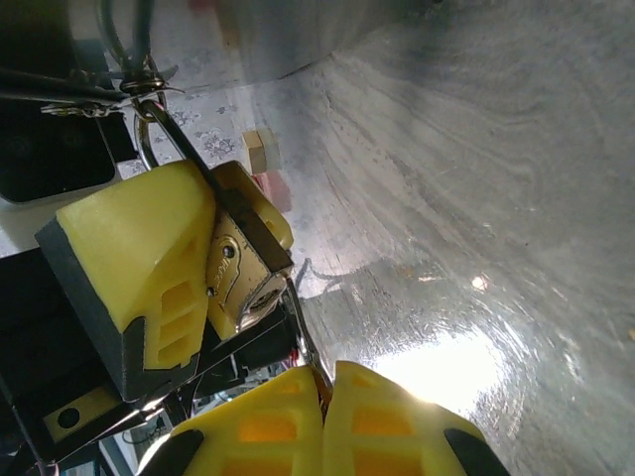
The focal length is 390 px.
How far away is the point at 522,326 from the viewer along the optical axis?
0.071 metres

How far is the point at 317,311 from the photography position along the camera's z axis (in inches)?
11.45

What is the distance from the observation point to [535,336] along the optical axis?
2.70 inches

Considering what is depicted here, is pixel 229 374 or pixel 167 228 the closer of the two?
pixel 167 228

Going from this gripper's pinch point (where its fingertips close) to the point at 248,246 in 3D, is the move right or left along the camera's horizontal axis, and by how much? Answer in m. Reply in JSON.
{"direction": "left", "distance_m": 0.017}

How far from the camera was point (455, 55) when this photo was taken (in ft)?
0.229

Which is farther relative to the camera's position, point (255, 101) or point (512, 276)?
point (255, 101)

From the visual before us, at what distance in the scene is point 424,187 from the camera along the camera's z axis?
3.67 inches

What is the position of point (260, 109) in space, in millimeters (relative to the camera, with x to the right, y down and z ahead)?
(-47, -103, 309)

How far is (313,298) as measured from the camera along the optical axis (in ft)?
0.990

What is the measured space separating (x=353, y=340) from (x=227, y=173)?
0.134 metres

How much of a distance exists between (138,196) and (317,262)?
0.160 m

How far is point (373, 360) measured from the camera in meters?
0.177

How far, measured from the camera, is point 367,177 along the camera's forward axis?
0.415ft

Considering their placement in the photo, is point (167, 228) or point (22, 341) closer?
point (167, 228)

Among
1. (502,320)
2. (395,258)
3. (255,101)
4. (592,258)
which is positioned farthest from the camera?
(255,101)

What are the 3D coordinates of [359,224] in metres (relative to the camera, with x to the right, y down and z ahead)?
(0.015, -0.005, 0.146)

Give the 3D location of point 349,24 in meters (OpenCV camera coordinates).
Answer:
(0.009, -0.061, 0.110)

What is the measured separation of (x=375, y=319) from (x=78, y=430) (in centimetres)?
11.1

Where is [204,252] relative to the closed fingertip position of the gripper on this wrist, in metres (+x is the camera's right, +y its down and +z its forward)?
(-0.029, -0.032, 0.003)

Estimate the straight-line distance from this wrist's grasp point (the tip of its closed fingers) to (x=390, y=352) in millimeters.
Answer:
63

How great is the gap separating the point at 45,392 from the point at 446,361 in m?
0.126

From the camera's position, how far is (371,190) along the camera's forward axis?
0.127 meters

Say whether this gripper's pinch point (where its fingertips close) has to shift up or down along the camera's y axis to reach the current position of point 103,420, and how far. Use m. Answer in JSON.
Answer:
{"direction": "down", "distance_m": 0.027}

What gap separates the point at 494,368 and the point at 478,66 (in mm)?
61

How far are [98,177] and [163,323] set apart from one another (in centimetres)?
9.2

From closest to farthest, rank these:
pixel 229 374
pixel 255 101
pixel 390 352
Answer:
1. pixel 390 352
2. pixel 255 101
3. pixel 229 374
